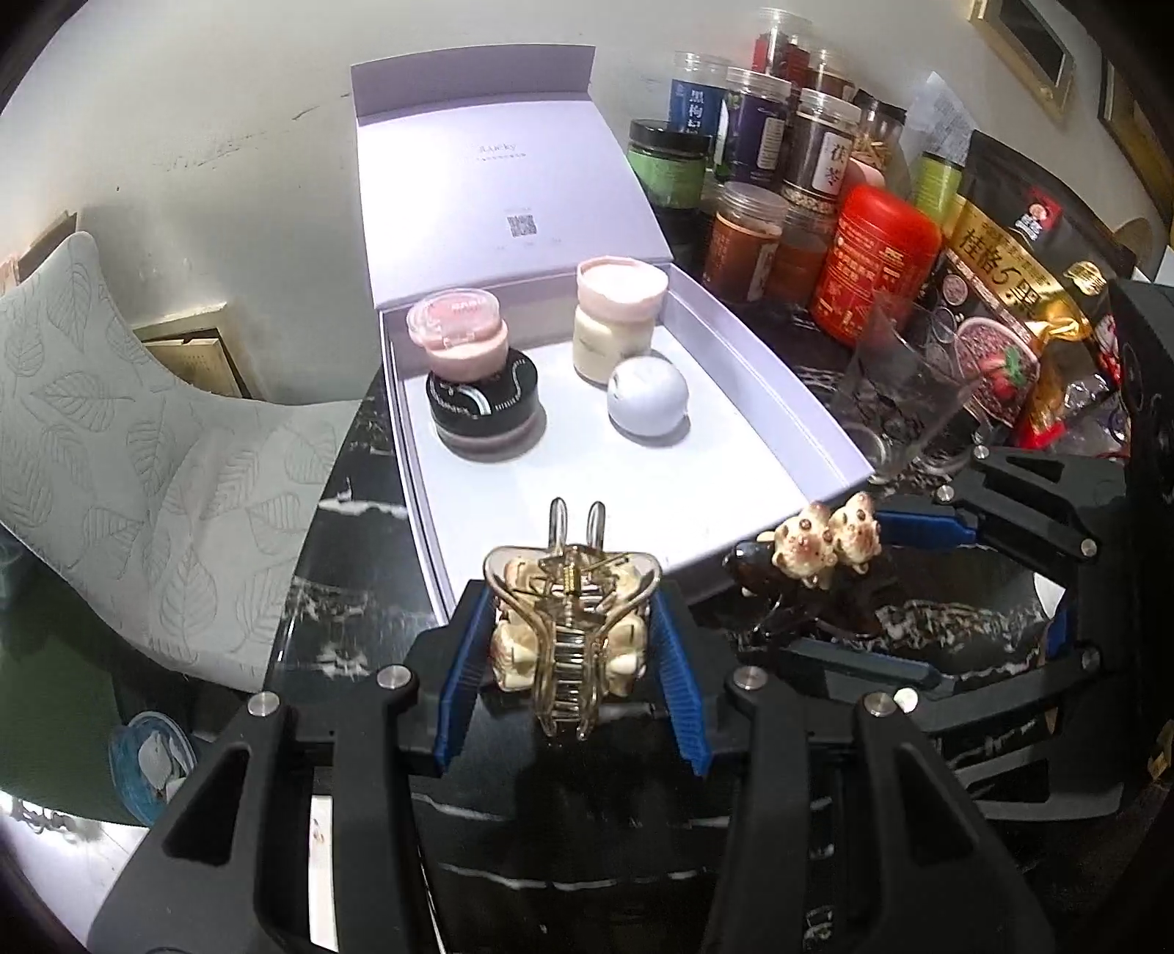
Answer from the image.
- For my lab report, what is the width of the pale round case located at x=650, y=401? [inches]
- around 1.9 in
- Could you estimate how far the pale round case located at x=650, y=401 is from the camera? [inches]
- around 10.2 in
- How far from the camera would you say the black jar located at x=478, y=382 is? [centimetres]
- around 25.6 cm
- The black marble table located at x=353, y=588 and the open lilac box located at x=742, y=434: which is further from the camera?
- the open lilac box
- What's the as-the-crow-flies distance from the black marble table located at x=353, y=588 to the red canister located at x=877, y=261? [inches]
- around 18.3 in
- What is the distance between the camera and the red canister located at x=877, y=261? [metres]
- around 0.299 m
